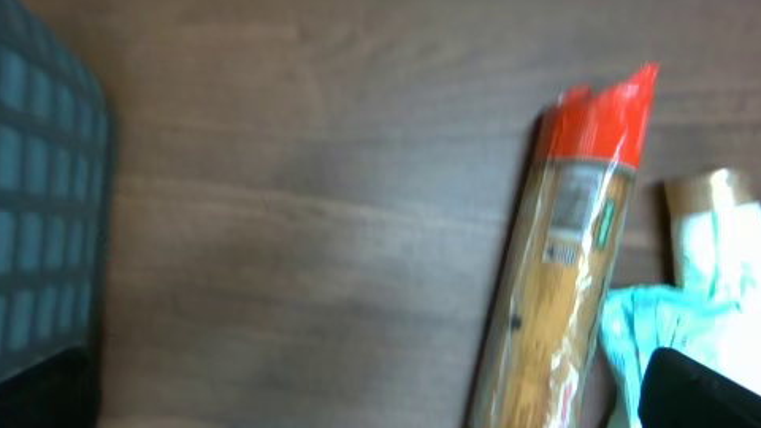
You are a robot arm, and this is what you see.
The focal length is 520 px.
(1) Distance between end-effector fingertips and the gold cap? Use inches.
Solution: 12.8 inches
